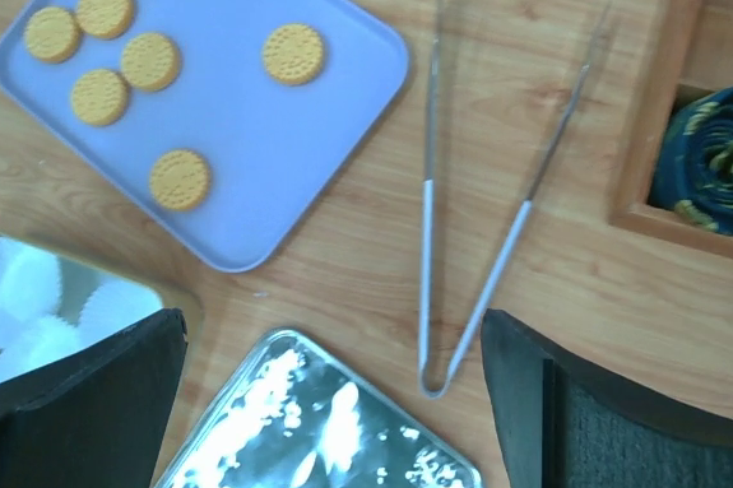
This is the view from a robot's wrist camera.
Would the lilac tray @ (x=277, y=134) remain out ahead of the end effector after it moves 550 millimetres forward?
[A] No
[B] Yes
[A] No
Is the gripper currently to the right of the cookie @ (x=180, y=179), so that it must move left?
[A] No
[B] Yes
[B] Yes
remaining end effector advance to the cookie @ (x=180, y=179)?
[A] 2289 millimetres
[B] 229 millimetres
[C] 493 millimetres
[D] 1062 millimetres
[B] 229 millimetres
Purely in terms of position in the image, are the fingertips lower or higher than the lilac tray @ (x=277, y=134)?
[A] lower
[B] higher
[A] lower
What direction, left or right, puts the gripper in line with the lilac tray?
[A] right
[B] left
[B] left
